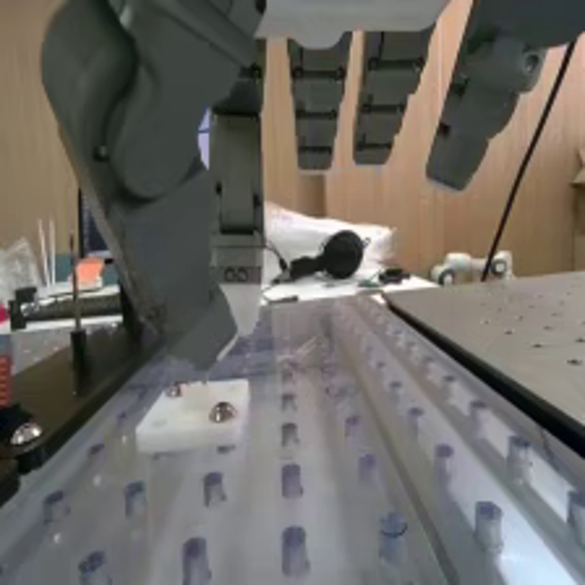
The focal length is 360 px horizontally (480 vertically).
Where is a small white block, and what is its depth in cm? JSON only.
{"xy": [171, 424], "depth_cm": 13.4}
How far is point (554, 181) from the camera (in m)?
2.722
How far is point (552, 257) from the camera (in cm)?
278.2
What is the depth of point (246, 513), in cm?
9.9
